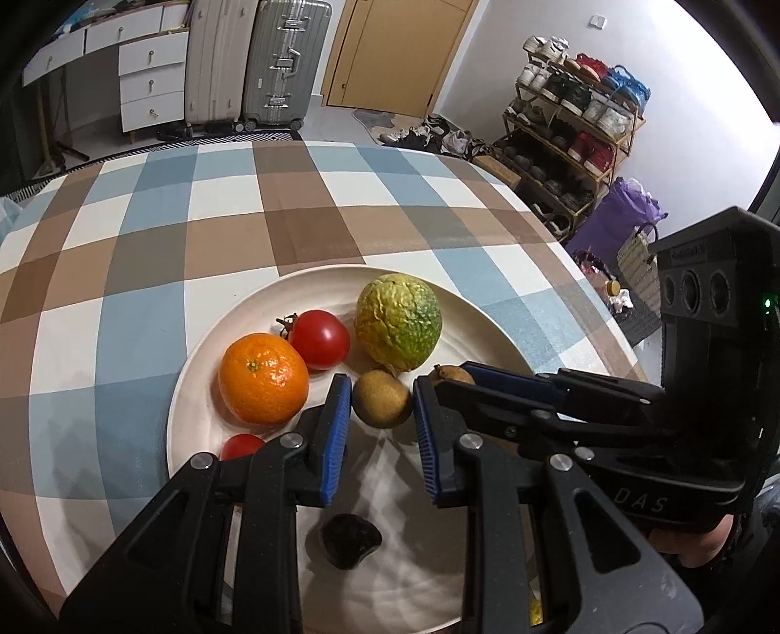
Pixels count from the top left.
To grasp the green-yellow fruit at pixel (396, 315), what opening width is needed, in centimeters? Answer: about 4.6 centimeters
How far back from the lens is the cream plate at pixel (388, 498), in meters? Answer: about 0.124 meters
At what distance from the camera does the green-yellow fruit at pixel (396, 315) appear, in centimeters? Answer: about 14.1 centimeters
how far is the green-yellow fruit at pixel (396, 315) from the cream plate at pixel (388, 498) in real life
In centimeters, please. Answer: about 9.1 centimeters
